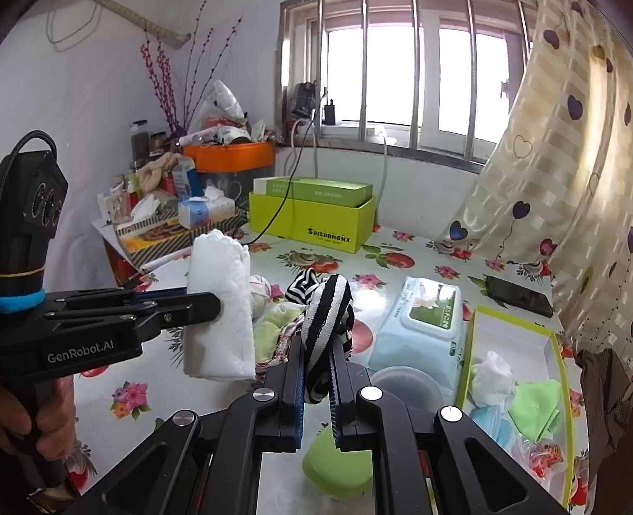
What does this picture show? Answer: It shows black gripper jaws at a striped cloth bundle on a cluttered table near a window, with another hand-held gripper by a white roll on the left.
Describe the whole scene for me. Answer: A table with a fruit and flower patterned cloth stands in a corner beside a barred window and a cream curtain. On it are a green box, a pack of wipes, rolled cloths, a phone, an open box of small items and a pile of household things at the back. Black gripper arms reach in from the bottom, and a hand holds a similar black device at the left.
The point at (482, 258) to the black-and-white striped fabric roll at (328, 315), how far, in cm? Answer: 59
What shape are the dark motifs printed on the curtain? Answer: Heart shapes
